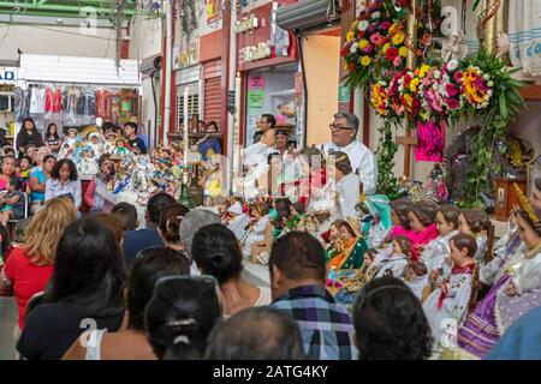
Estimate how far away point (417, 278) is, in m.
4.234
